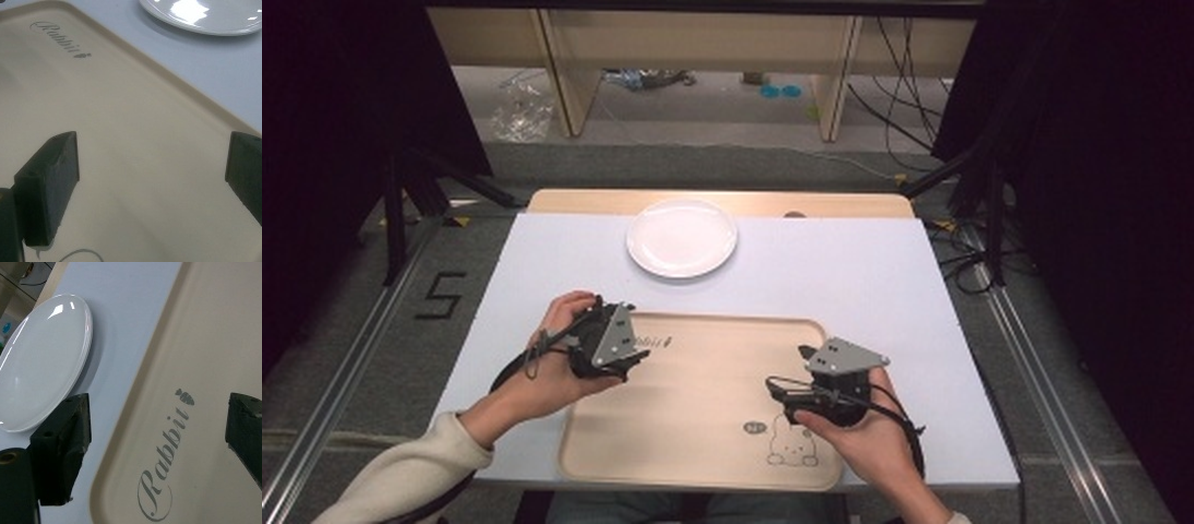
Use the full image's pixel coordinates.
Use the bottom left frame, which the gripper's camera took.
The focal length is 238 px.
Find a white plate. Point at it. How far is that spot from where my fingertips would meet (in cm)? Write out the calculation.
Where the fingertips would meet: pixel (161, 409), depth ~ 11.4 cm
White plate: pixel (44, 360), depth ~ 33.3 cm
Ahead = object depth - fingertip depth = 33.3 - 11.4 = 21.9 cm
Right of the fingertips ~ -14.6 cm
Down from the fingertips ~ -5.3 cm
Straight-line distance = sqrt(ahead**2 + right**2 + down**2) = sqrt(21.9**2 + (-14.6)**2 + (-5.3)**2) = 26.8 cm
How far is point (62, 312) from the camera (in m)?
0.348
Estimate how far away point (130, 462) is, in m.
0.203
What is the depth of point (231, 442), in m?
0.098
